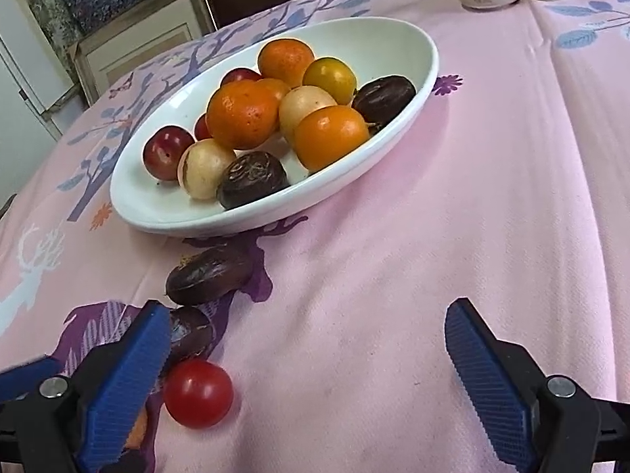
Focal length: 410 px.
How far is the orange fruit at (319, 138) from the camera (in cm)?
21.6
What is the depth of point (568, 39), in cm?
24.2
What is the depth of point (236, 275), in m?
0.186
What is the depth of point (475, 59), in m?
0.277
